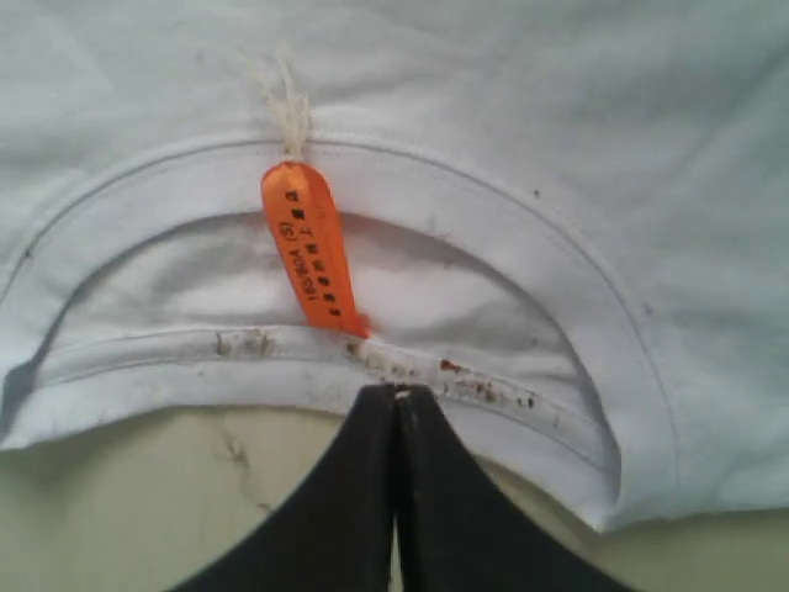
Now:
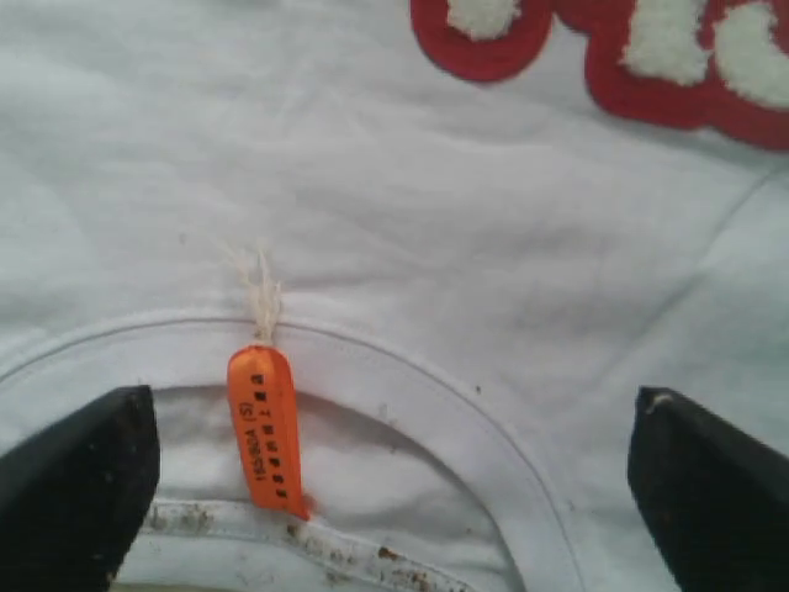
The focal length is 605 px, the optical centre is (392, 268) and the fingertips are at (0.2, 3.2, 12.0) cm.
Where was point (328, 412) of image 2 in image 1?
[375, 232]
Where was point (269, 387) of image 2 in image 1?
[306, 204]
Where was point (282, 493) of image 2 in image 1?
[336, 312]
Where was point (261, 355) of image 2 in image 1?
[293, 171]
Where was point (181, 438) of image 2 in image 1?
[232, 267]
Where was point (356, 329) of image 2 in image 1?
[395, 140]
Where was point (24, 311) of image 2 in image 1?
[57, 153]
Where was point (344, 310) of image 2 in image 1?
[380, 119]
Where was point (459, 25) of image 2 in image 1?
out of view
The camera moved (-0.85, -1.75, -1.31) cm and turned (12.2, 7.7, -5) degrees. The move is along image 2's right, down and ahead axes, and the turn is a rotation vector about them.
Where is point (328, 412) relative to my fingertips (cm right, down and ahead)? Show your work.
In image 1: (375, 232)
Lens distortion: small
With the camera's turn undone = (375, 232) rotated by (-12.2, -7.7, 5) degrees = (290, 357)
Disparity in y = 357 - 412 = -55 px
Pixels from centre = 357 - 268 = 89 px
Depth = (focal length * move down - pixels from centre * move ahead) / disparity = (605 * (-1.75) - 89 * (-1.31)) / (-55) = (-1058.75 - (-116.59)) / (-55) = -942.16 / (-55) = 17.1 cm
Right of the camera = (x - centre x) * depth / focal length = (328 - 392) * 17.1 / 605 = -1.8 cm
Down from the camera = (y - centre y) * depth / focal length = (412 - 268) * 17.1 / 605 = 4.1 cm
Offset = (right, down, depth) - fingertips = (-1.8, 4.1, 17.1) - (0.2, 3.2, 12.0) = (-2.0, 0.9, 5.1) cm
Between the fingers? no
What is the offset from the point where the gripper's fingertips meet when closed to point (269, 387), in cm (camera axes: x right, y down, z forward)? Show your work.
In image 1: (306, 204)
Lens distortion: small
With the camera's turn undone = (306, 204) rotated by (-12.2, -7.7, 5) degrees = (221, 322)
Disparity in y = 322 - 387 = -65 px
Pixels from centre = 322 - 268 = 54 px
Depth = (focal length * move down - pixels from centre * move ahead) / disparity = (605 * (-1.75) - 54 * (-1.31)) / (-65) = (-1058.75 - (-70.74)) / (-65) = -988.01 / (-65) = 15.2 cm
Right of the camera = (x - centre x) * depth / focal length = (269 - 392) * 15.2 / 605 = -3.1 cm
Down from the camera = (y - centre y) * depth / focal length = (387 - 268) * 15.2 / 605 = 3.0 cm
Offset = (right, down, depth) - fingertips = (-3.1, 3.0, 15.2) - (0.2, 3.2, 12.0) = (-3.3, -0.2, 3.2) cm
Between the fingers? no
